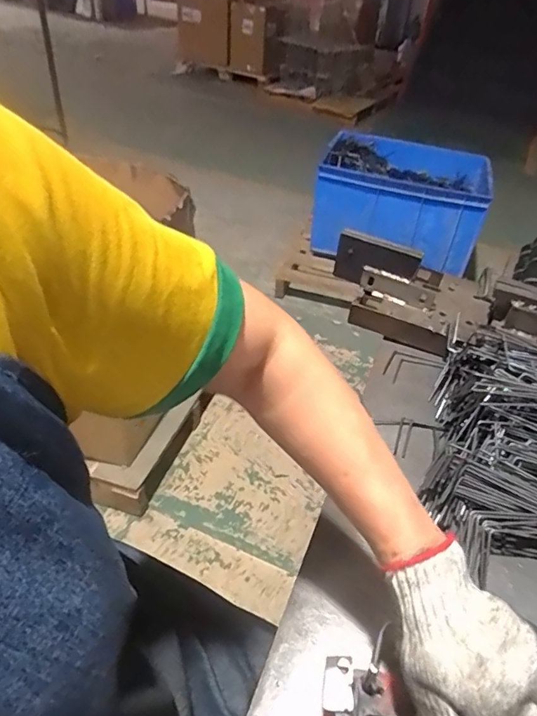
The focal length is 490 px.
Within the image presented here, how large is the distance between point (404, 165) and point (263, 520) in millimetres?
1886

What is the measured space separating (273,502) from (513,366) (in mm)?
882

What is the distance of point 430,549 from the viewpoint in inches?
12.43

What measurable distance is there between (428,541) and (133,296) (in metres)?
0.243

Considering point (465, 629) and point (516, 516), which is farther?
point (516, 516)

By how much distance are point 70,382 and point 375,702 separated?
30.7 centimetres

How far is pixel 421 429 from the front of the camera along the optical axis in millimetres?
576

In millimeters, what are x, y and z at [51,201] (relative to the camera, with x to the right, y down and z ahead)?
(-89, -64, 217)

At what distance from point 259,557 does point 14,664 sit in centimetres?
106.7

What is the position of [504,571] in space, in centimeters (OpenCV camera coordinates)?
(22.1, 20.0, 43.3)

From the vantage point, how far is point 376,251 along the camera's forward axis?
2.328ft

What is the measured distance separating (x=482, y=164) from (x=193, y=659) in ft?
7.950

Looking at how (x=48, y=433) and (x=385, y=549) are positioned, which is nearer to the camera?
(x=48, y=433)

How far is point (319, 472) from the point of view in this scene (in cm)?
34.5

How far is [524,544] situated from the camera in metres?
0.453

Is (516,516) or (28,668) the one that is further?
(516,516)

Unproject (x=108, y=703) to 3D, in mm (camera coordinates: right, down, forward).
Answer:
(-78, 171, 237)

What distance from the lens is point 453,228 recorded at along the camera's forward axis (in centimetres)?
207.2

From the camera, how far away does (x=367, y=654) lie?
0.372 meters

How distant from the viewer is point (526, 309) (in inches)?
26.59

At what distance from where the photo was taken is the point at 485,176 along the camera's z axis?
89.97 inches

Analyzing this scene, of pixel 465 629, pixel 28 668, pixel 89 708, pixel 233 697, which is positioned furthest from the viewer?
pixel 233 697

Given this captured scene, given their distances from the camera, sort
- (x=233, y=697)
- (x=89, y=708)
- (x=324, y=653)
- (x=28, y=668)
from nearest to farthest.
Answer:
(x=28, y=668) → (x=89, y=708) → (x=324, y=653) → (x=233, y=697)
